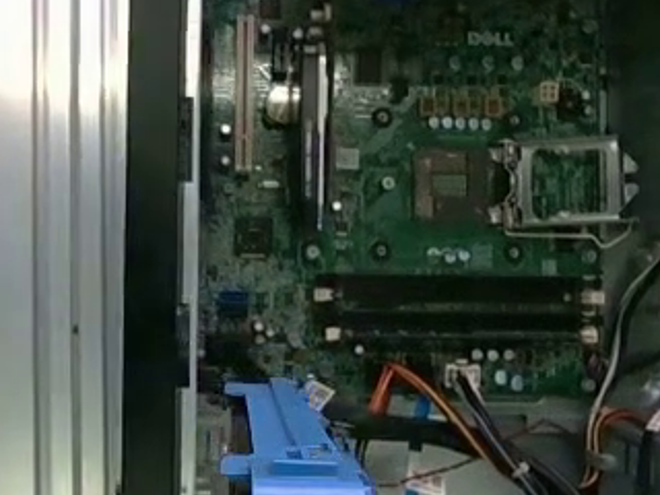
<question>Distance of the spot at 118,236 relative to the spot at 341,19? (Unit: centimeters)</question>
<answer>17.6cm.</answer>
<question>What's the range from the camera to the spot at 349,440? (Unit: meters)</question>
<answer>0.405m.</answer>
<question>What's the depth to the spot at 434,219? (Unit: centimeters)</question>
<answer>46.5cm.</answer>
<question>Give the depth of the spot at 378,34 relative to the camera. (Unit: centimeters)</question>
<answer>46.9cm.</answer>
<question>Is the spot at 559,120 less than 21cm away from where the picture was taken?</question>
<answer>No.</answer>
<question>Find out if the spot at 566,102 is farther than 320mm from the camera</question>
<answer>Yes.</answer>
